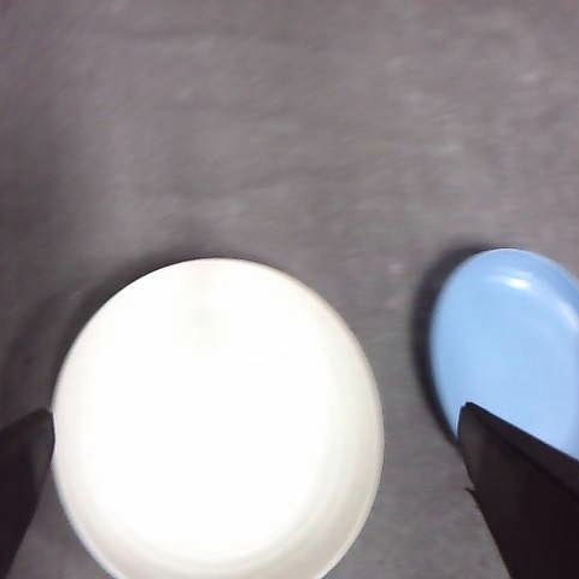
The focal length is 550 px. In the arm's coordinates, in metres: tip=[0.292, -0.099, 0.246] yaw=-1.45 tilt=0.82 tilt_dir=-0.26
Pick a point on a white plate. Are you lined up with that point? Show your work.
White plate: at (218, 416)
Where the gripper would land if lowered vertically: (120, 479)
Error right in the image ≈ 0.058 m
Error up in the image ≈ 0.038 m
Image right, in the arm's axes = (cos(yaw), sin(yaw)) = (cos(-1.45), sin(-1.45)) = (0.121, -0.993)
Image up, in the arm's axes = (-sin(yaw), cos(yaw)) = (0.993, 0.121)
Move = error right · image right + error up · image up = 0.058 · (0.121, -0.993) + 0.038 · (0.993, 0.121) = (0.045, -0.053) m
Target = tip + move = (0.292, -0.099) + (0.045, -0.053) = (0.337, -0.152) m
Distance to move = √(0.045² + (-0.053)²) = 0.070 m
Lined up (within 0.02 m)? 0.070 ≥ 0.02, so no
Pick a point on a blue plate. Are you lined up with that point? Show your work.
Blue plate: at (526, 357)
Where the gripper would land if lowered vertically: (120, 479)
Error right in the image ≈ 0.319 m
Error up in the image ≈ 0.100 m
Image right, in the arm's axes = (cos(yaw), sin(yaw)) = (cos(-1.45), sin(-1.45)) = (0.121, -0.993)
Image up, in the arm's axes = (-sin(yaw), cos(yaw)) = (0.993, 0.121)
Move = error right · image right + error up · image up = 0.319 · (0.121, -0.993) + 0.100 · (0.993, 0.121) = (0.138, -0.305) m
Target = tip + move = (0.292, -0.099) + (0.138, -0.305) = (0.430, -0.404) m
Distance to move = √(0.138² + (-0.305)²) = 0.335 m
Lined up (within 0.02 m)? 0.335 ≥ 0.02, so no
